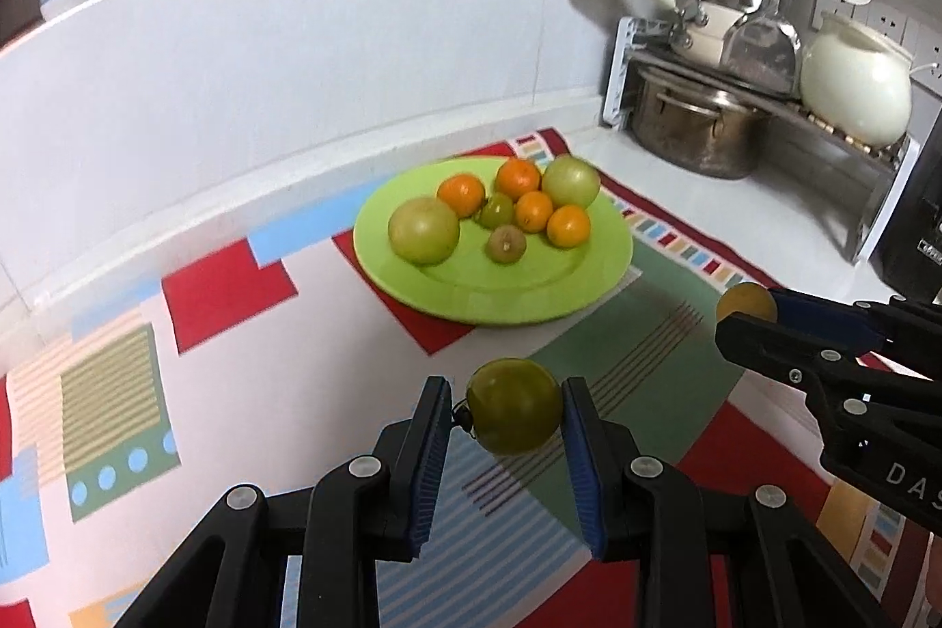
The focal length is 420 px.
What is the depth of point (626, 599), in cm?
14.8
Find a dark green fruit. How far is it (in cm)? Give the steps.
Position in the image: (515, 402)
Endpoints: (504, 358), (526, 452)
Span in pixels = √((526 - 504)² + (452 - 358)²) = 97 px
Physical span ≈ 2.6 cm
Depth = focal length · physical span / span in pixels = 420 · 2.6 / 97 = 11.3 cm
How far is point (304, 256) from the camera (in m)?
0.310
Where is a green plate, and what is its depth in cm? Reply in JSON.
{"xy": [549, 284], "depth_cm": 29.5}
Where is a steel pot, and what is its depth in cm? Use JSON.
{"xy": [697, 127], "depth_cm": 44.5}
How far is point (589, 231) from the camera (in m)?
0.324
